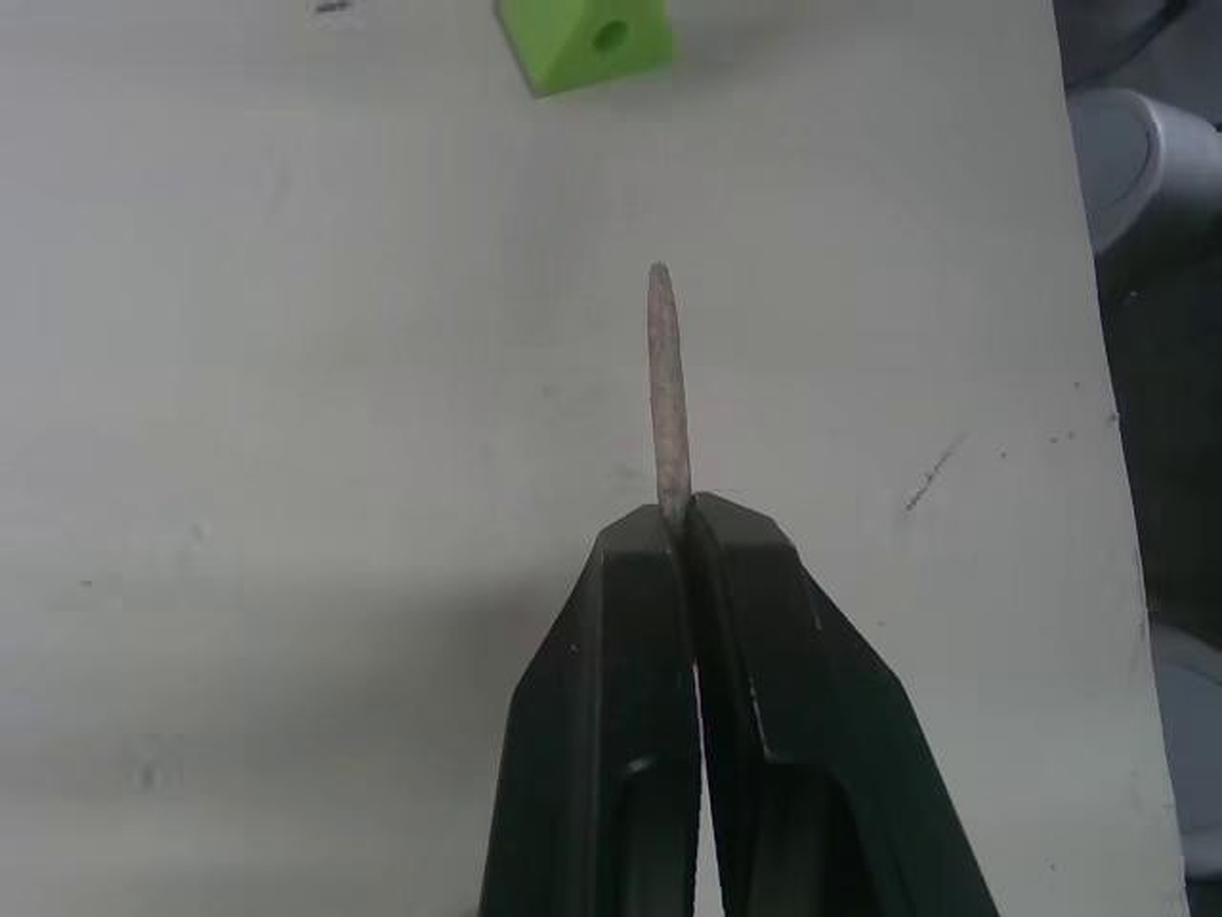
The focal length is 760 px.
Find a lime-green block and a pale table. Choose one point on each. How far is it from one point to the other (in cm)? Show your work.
Lime-green block: pixel (583, 39), depth ≈ 14.5 cm
Pale table: pixel (289, 480), depth ≈ 12.6 cm
Offset in the image plane ≈ 9.8 cm
Depth offset = 14.5 - 12.6 = 1.9 cm
Straight-line distance = √(offset in the image plane² + depth offset²) = √(9.8² + 1.9²) = 10.0 cm
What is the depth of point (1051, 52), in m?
0.18
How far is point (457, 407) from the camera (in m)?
0.13
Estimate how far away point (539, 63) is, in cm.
15.0
